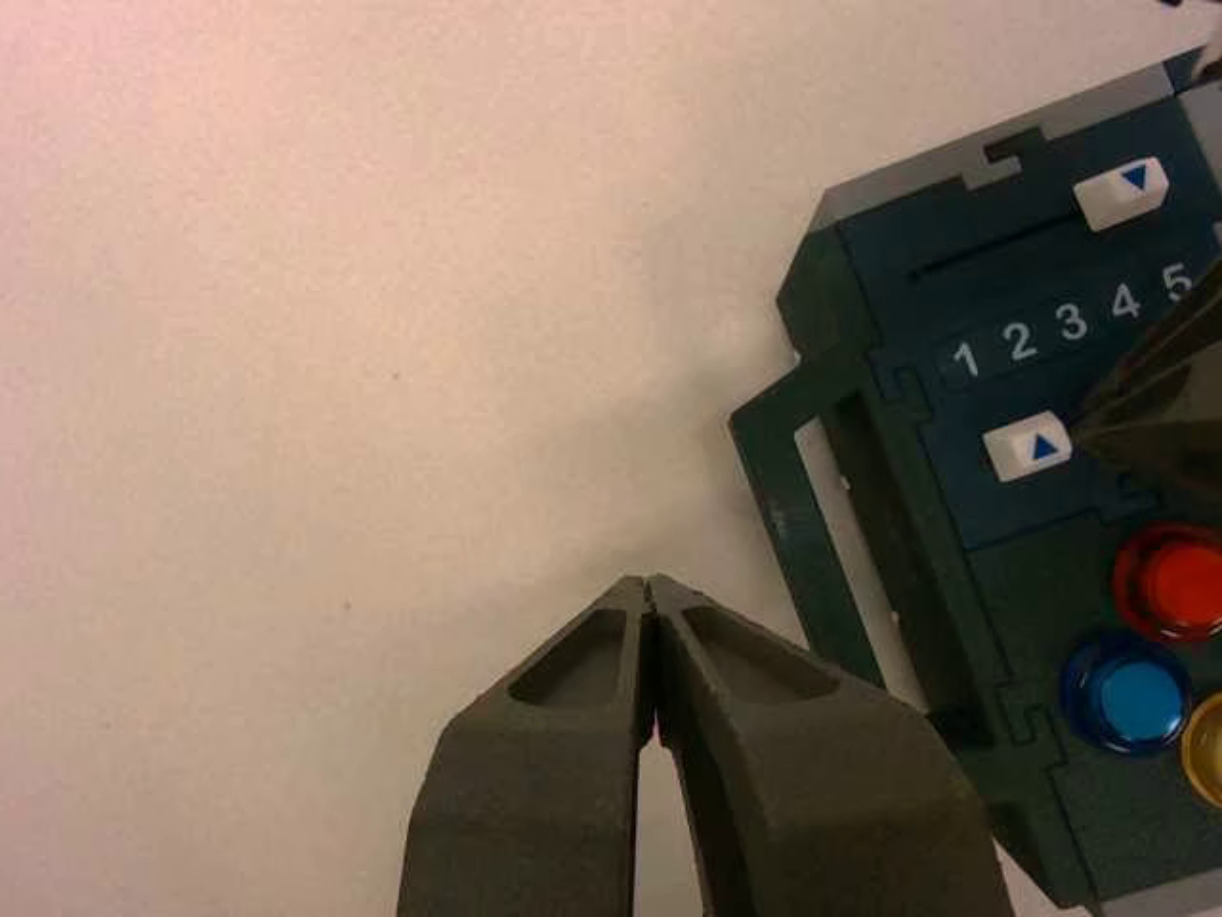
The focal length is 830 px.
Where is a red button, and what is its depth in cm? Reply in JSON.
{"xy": [1177, 572], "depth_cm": 21.2}
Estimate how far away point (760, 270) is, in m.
0.32
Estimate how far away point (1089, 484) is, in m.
0.22
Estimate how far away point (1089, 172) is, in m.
0.23
